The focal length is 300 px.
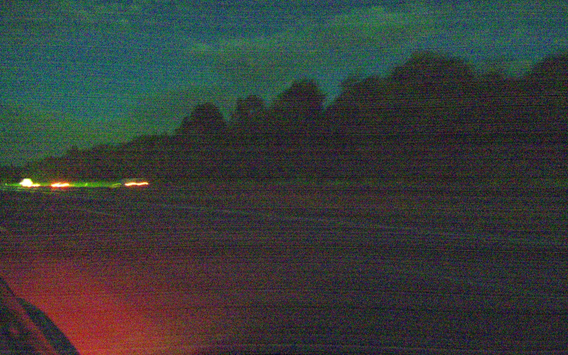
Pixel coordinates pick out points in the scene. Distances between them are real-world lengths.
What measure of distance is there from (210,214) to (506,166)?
25.9 metres

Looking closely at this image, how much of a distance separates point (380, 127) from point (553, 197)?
25.2m

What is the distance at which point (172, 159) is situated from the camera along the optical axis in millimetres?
57481

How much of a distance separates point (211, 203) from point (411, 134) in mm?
27141

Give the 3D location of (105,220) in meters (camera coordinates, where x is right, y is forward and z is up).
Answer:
(-6.79, 11.51, -1.66)

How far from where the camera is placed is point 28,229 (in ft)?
31.8

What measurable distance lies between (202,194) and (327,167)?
26.1 metres

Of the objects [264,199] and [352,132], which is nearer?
[264,199]

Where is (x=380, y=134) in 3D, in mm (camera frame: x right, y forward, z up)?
(11599, 33894, 4733)

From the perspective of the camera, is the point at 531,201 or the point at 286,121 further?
the point at 286,121

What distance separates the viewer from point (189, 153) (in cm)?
5668

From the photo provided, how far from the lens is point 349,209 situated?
1069 cm

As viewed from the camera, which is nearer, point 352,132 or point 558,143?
point 558,143

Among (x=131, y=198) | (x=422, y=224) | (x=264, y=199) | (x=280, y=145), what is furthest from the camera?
(x=280, y=145)

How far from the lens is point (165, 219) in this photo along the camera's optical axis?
37.1ft

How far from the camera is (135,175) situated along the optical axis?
78799mm

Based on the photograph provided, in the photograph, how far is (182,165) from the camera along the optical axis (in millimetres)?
59529

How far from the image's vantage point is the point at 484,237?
6.96 m

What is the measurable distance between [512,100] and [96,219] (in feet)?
104

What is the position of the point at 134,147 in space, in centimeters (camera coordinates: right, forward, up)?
(-3479, 7090, 677)

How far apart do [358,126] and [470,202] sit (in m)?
26.4

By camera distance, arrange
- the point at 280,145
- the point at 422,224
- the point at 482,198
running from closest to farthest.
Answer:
the point at 482,198
the point at 422,224
the point at 280,145

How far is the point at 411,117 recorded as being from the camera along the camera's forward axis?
94.0 ft
